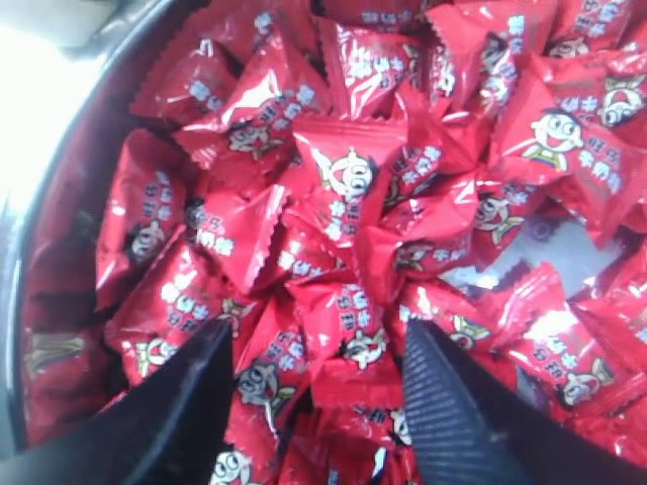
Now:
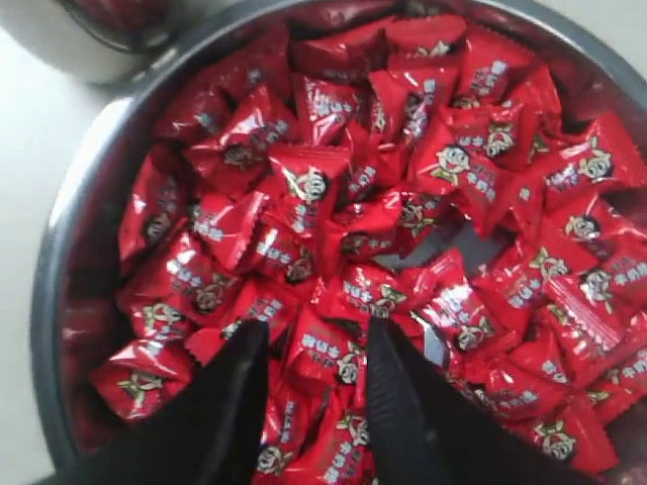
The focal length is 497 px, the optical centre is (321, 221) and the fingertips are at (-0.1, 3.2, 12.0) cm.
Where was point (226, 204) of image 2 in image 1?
[237, 204]
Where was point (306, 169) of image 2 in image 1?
[345, 151]
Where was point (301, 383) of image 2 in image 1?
[347, 446]
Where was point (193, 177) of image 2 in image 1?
[194, 170]
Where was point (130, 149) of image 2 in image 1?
[103, 134]
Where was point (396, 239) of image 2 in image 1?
[471, 247]
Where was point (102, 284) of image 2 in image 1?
[81, 317]
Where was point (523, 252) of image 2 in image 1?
out of view
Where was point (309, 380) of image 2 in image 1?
[357, 441]
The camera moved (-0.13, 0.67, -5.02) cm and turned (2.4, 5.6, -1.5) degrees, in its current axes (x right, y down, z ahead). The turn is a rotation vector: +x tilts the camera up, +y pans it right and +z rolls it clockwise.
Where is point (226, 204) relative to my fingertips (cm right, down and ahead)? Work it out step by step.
Same point in image 1: (237, 204)
Lens distortion: small
Without the rotation = (237, 204) rotated by (-2.4, -5.6, 1.5) degrees = (186, 222)
Parallax in x = 186 − 226 = -40 px
Pixels from centre = 186 − 321 = -135 px
Depth = (focal length × move right − pixels from centre × move ahead) ÷ parallax = (497 × (-0.13) − (-135) × (-5.02)) ÷ (-40) = (-64.61 − 677.7) ÷ (-40) = -742.31 ÷ (-40) = 18.6 cm
Right of the camera = (x − centre x) × depth ÷ focal length = (226 − 321) × 18.6 ÷ 497 = -3.6 cm
Down from the camera = (y − centre y) × depth ÷ focal length = (204 − 221) × 18.6 ÷ 497 = -0.6 cm
Offset = (right, down, depth) − fingertips = (-3.6, -0.6, 18.6) − (-0.1, 3.2, 12.0) = (-3.5, -3.8, 6.6) cm
Between the fingers? no
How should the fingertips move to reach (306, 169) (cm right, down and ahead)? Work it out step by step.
Same point in image 1: (345, 151)
Lens distortion: small
Without the rotation = (345, 151) rotated by (-2.4, -5.6, 1.5) degrees = (298, 172)
Parallax in x = 298 − 306 = -8 px, too small to triangulate
Depth ≈ 17.8 cm
Right of the camera = (x − centre x) × depth ÷ focal length = (306 − 321) × 17.8 ÷ 497 = -0.5 cm
Down from the camera = (y − centre y) × depth ÷ focal length = (169 − 221) × 17.8 ÷ 497 = -1.9 cm
Offset = (right, down, depth) − fingertips = (-0.5, -1.9, 17.8) − (-0.1, 3.2, 12.0) = (-0.4, -5.1, 5.8) cm
Between the fingers? no
